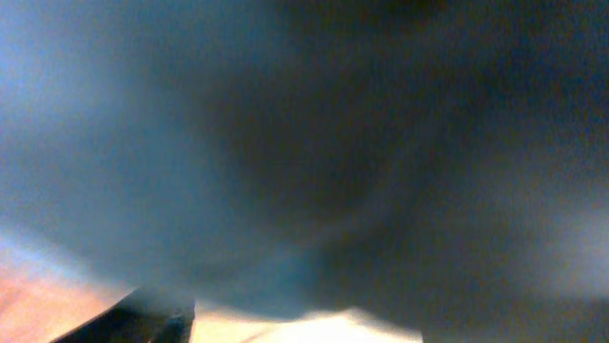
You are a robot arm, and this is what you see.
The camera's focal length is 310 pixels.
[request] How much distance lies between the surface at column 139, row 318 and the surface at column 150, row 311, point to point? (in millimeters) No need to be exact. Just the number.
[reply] 5
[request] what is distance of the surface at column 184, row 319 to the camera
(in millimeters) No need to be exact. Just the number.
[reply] 88
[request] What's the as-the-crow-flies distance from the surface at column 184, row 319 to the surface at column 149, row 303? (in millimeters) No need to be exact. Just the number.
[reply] 21
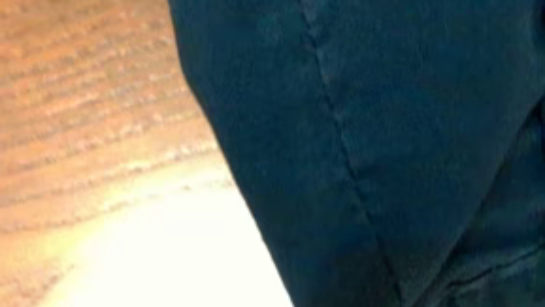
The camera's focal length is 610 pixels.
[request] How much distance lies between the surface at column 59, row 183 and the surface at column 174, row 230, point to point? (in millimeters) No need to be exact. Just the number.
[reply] 37
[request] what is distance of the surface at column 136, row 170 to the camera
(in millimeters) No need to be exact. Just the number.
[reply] 190
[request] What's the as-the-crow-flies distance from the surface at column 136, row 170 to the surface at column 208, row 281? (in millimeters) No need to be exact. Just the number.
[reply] 41
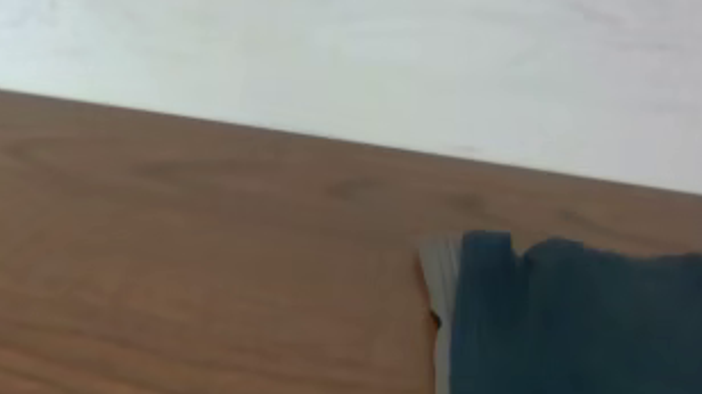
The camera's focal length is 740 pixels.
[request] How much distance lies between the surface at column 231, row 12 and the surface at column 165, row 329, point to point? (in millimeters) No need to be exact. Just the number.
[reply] 285
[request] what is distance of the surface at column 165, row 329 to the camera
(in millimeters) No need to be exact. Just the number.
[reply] 369
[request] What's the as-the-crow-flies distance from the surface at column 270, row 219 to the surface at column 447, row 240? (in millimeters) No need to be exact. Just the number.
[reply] 116
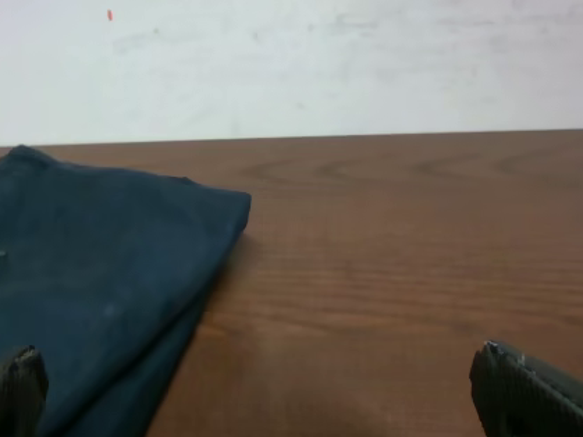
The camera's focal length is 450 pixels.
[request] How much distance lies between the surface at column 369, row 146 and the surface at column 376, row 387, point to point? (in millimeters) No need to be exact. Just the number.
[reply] 353
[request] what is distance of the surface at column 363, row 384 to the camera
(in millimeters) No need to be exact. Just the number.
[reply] 289
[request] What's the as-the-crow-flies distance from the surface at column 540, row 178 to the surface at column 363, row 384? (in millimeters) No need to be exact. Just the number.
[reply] 346
